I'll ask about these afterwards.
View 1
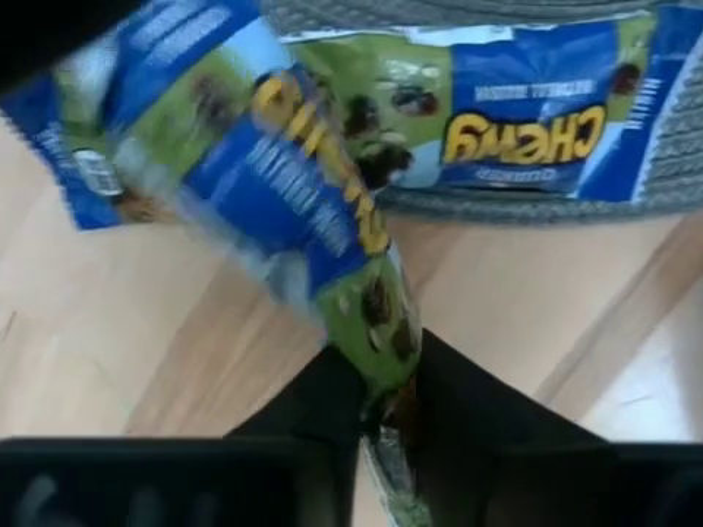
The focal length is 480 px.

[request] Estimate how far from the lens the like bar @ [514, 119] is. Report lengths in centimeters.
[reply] approximately 9.3cm
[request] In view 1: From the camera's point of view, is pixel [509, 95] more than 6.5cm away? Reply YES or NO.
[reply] YES
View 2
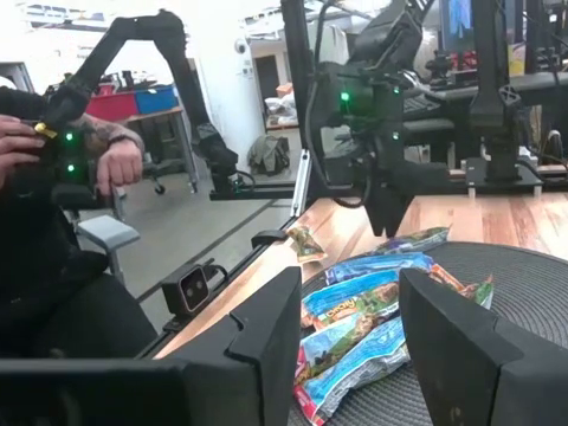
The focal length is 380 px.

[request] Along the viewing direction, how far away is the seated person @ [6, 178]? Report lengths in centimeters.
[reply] approximately 62.0cm
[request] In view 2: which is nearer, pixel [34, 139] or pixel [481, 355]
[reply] pixel [481, 355]
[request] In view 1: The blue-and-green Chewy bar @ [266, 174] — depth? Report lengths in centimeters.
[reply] approximately 7.2cm
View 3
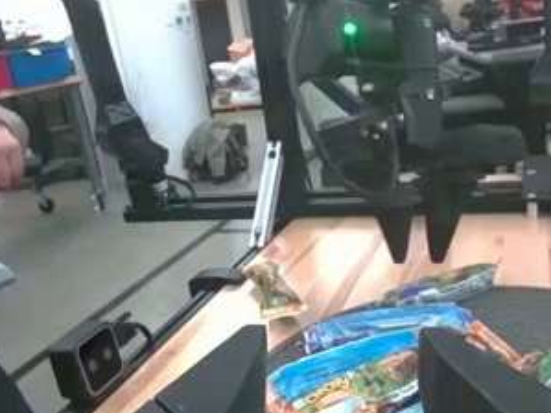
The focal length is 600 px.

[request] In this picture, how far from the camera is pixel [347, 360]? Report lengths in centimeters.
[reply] approximately 40.4cm
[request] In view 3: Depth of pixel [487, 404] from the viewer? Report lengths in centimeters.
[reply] approximately 7.5cm
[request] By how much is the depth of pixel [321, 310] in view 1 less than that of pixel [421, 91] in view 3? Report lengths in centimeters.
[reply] 38.0cm
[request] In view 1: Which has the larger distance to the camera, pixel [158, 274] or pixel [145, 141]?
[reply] pixel [158, 274]
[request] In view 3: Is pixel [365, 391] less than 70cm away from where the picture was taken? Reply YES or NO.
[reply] YES
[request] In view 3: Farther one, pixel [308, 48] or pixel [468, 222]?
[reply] pixel [468, 222]
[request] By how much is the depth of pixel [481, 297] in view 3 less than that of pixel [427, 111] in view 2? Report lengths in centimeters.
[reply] 64.3cm
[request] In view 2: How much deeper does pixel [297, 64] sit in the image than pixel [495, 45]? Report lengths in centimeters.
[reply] approximately 12.0cm
